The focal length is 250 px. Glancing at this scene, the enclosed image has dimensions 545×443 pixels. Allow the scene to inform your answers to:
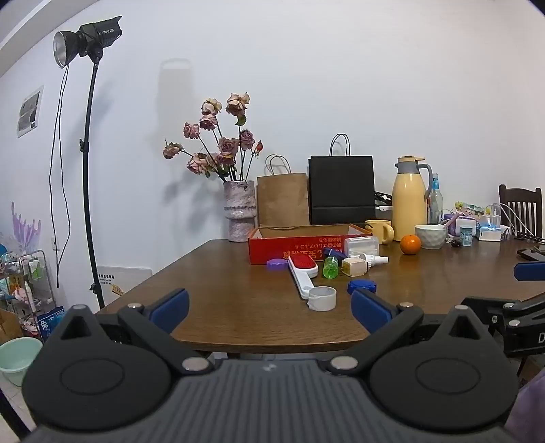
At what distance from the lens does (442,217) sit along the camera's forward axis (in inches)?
37.07

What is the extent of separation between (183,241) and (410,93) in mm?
1290

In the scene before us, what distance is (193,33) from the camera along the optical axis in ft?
3.264

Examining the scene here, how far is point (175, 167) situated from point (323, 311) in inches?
38.41

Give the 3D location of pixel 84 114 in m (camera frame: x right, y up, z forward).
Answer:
(-1.098, 0.663, 1.092)

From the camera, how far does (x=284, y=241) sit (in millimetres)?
643

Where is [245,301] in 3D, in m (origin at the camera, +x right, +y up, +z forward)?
(-0.043, -0.130, 0.430)

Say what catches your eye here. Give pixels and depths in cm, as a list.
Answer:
- orange (410, 244): 63.8 cm
- red box (290, 250): 64.8 cm

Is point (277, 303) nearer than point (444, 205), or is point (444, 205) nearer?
point (277, 303)

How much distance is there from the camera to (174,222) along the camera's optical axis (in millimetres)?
1127

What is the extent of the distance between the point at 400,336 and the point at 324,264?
1.556 feet

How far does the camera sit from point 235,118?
3.418 ft

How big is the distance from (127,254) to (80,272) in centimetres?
43.6

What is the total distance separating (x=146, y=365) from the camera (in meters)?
0.053

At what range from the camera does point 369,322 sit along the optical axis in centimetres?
11.2

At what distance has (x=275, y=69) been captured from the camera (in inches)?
39.26

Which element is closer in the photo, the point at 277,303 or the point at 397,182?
the point at 277,303

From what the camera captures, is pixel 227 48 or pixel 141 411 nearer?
pixel 141 411
